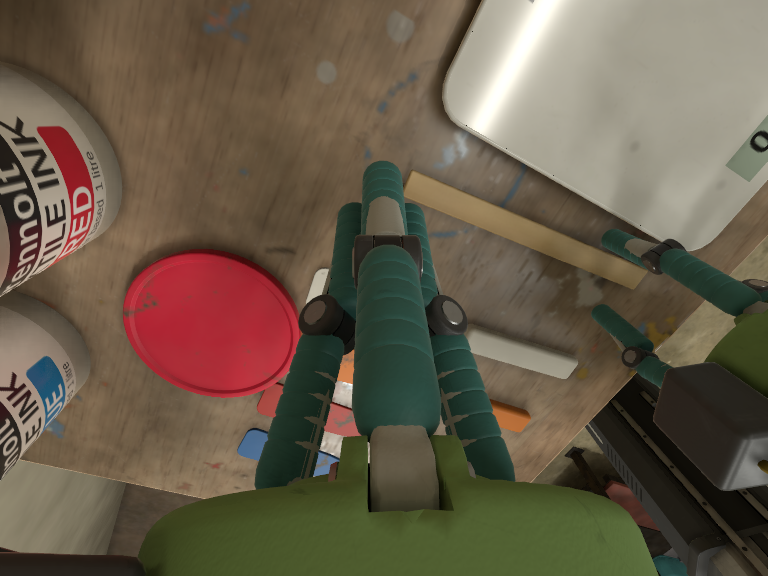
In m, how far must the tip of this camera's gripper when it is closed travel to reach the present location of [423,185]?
0.114

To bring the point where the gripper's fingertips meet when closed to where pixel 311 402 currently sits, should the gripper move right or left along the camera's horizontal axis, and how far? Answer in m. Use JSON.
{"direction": "left", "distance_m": 0.018}

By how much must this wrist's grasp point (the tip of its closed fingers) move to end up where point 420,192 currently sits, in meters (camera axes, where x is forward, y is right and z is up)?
(0.105, 0.025, 0.038)

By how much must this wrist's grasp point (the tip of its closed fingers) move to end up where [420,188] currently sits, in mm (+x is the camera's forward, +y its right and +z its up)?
(103, 24, 41)

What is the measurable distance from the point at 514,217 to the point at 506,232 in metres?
0.011

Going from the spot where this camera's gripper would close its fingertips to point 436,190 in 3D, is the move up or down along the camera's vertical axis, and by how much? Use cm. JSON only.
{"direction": "up", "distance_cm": 4.0}

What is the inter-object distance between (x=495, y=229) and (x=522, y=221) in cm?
1.9

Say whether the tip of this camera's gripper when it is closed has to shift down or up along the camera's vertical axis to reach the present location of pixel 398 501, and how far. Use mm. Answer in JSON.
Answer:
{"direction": "down", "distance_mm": 48}

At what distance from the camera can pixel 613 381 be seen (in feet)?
1.070

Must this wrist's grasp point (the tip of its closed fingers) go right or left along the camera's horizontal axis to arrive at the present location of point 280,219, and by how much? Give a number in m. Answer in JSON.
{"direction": "left", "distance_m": 0.068}

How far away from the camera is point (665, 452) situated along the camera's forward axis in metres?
0.598

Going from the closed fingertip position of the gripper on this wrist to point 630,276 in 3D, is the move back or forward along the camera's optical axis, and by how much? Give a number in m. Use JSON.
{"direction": "forward", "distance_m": 0.145}

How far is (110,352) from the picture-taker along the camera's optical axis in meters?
0.275

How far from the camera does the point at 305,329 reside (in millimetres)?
103

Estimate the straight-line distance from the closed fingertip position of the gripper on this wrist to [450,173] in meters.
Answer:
0.124

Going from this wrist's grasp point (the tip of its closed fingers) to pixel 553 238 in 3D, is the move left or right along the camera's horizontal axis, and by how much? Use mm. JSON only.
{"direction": "right", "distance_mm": 121}

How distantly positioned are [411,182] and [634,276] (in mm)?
189

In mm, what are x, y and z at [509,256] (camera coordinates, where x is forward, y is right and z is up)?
(263, 92, 23)

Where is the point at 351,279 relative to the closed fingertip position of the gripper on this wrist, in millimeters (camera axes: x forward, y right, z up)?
(-19, -9, -21)

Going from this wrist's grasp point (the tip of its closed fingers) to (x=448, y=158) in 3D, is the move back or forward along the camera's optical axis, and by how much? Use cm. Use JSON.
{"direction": "forward", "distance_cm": 10.0}
